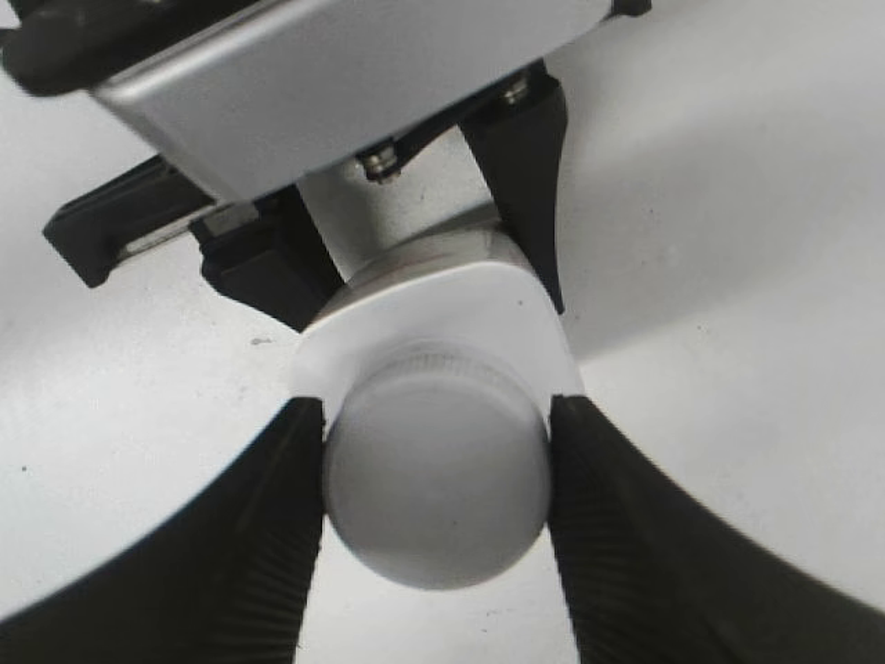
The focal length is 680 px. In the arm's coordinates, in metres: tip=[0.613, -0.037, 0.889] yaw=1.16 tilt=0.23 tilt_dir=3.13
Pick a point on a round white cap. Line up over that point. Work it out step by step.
Round white cap: at (436, 477)
Spot straight below the gripper: (439, 449)
Error right in the picture ≈ 0.001 m
Error up in the picture ≈ 0.004 m
Picture right, in the arm's axes = (cos(yaw), sin(yaw)) = (cos(1.16), sin(1.16)) = (0.399, 0.917)
Picture up, in the arm's axes = (-sin(yaw), cos(yaw)) = (-0.917, 0.399)
Move = error right * picture right + error up * picture up = 0.001 * (0.399, 0.917) + 0.004 * (-0.917, 0.399) = (-0.003, 0.003) m
New position = tip + move = (0.613, -0.037) + (-0.003, 0.003) = (0.610, -0.034) m
Length of the move = sqrt((-0.003)^2 + 0.003^2) = 0.004 m
Lined up before the move (within 0.02 m)? 0.004 < 0.02, so yes
